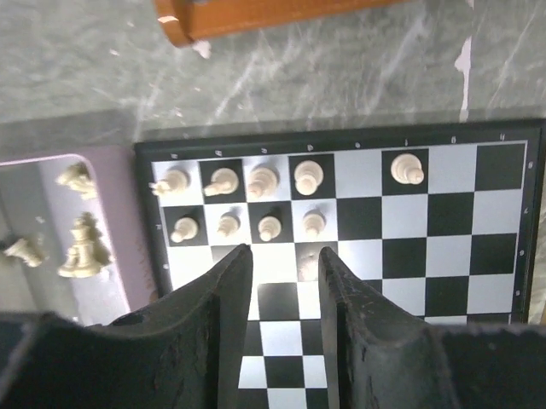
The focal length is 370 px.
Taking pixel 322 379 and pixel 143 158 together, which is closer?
pixel 143 158

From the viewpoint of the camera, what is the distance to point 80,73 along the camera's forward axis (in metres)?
0.274

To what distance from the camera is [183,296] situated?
93 mm

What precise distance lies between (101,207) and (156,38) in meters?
0.122

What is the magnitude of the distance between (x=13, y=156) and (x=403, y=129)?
273 millimetres

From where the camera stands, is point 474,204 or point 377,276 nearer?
point 474,204

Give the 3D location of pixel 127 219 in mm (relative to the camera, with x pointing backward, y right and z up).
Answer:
(-268, -102, -11)

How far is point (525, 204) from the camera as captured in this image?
9.43 inches

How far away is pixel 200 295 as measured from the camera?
3.64 inches

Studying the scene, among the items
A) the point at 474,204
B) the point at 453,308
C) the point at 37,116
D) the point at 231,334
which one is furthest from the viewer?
the point at 37,116

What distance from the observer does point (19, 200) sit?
304 mm

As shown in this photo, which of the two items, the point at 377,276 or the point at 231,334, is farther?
the point at 377,276

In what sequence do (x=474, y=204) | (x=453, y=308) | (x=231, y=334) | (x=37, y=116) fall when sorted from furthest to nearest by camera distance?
(x=37, y=116), (x=453, y=308), (x=474, y=204), (x=231, y=334)

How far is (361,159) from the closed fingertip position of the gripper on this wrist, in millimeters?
122

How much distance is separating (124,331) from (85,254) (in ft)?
0.855

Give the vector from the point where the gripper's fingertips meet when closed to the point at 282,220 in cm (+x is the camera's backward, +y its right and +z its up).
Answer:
(-11.6, 0.2, 0.7)

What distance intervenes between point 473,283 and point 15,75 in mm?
367

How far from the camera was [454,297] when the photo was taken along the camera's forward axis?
0.863ft

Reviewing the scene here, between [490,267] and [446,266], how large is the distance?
3.2cm

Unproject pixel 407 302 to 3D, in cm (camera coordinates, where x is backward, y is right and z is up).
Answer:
(-26.9, 10.1, -7.4)

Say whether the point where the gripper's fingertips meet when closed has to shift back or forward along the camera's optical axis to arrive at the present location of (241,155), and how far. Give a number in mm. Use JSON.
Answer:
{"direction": "forward", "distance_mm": 107}

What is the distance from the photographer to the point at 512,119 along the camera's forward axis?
0.753 ft

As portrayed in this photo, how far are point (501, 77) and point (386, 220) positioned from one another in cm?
12.3

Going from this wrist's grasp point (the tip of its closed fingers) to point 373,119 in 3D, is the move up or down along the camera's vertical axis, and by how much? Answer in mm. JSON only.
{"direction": "up", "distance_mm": 78}

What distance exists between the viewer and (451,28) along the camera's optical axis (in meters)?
0.233

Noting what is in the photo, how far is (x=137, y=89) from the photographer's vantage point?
0.891 ft

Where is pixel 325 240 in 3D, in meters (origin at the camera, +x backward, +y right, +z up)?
(-0.265, 0.038, -0.026)
